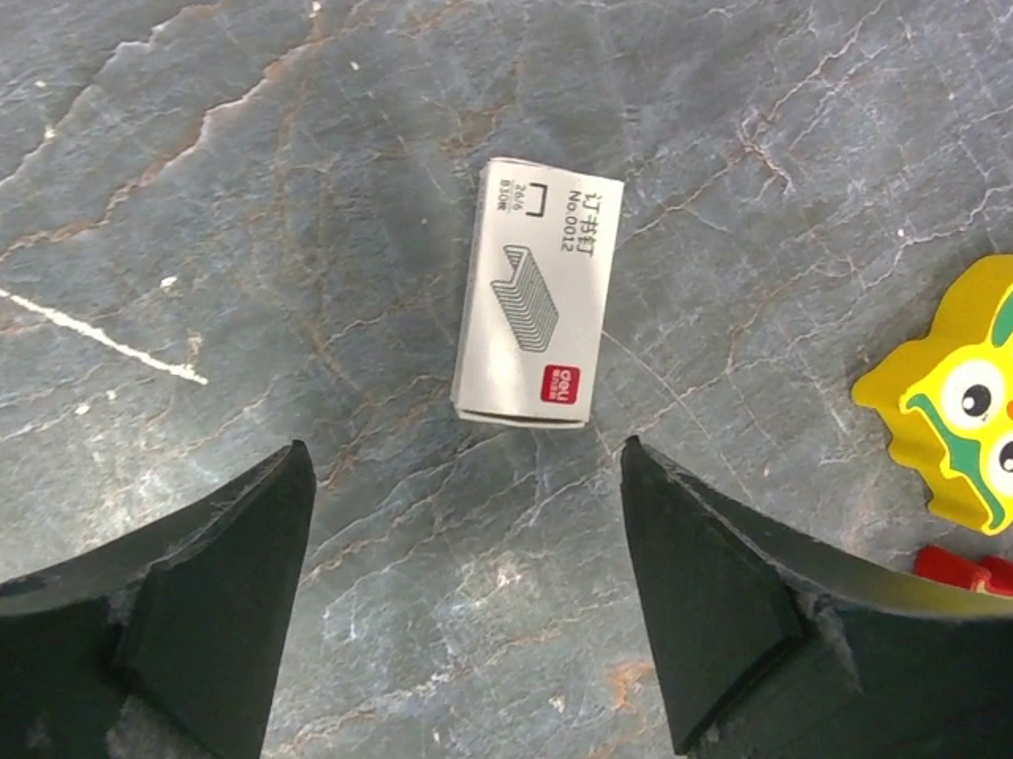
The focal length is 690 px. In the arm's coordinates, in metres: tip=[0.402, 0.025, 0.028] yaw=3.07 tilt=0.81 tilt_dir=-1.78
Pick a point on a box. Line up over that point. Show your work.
Box: pixel (548, 212)
Going straight down, the gripper lands at: (455, 443)
Error right in the picture: about 0.018 m
Error up in the picture: about 0.053 m
Picture right, in the arm's axes = (cos(yaw), sin(yaw)) = (cos(3.07), sin(3.07)) = (-0.997, 0.072)
Picture up, in the arm's axes = (-sin(yaw), cos(yaw)) = (-0.072, -0.997)
Move = error right * picture right + error up * picture up = 0.018 * (-0.997, 0.072) + 0.053 * (-0.072, -0.997) = (-0.022, -0.052) m
Target = tip + move = (0.402, 0.025) + (-0.022, -0.052) = (0.380, -0.027) m
Length of the move = sqrt((-0.022)^2 + (-0.052)^2) = 0.056 m
Lined up before the move (within 0.02 m)? 0.056 >= 0.02, so no
